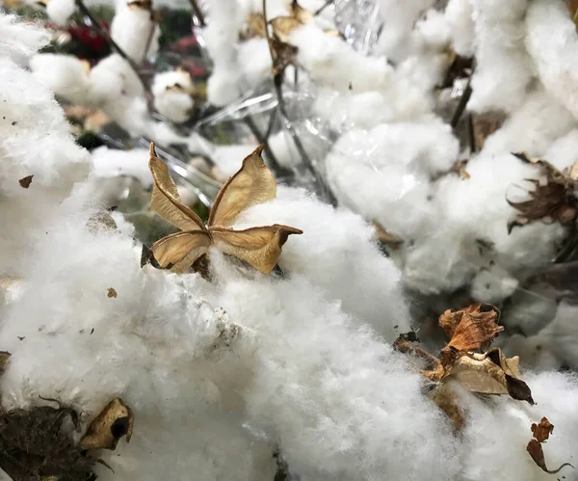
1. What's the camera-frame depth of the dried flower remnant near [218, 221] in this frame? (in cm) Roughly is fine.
I'd estimate 32cm.
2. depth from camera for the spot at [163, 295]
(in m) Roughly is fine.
Roughly 0.29m from the viewpoint.
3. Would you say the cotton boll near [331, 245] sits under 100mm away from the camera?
Nope.
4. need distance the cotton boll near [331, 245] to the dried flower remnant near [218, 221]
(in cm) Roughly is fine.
About 5cm.
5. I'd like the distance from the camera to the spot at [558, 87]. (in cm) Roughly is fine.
The spot at [558, 87] sits about 40cm away.
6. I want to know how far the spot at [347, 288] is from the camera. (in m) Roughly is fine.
It's about 0.32m away.
